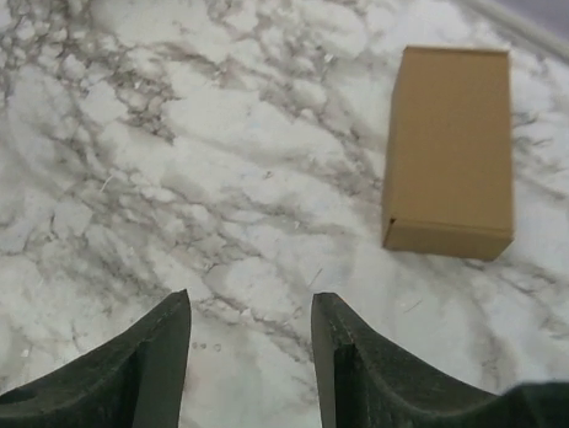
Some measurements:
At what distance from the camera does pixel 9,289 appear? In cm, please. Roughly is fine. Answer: approximately 43 centimetres
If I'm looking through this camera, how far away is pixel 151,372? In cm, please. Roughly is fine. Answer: approximately 10 centimetres
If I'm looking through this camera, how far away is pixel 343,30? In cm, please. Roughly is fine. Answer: approximately 53 centimetres
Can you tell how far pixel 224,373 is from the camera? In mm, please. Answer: approximately 383 millimetres
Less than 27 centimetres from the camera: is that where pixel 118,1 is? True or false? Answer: false
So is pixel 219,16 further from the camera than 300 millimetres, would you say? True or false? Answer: true
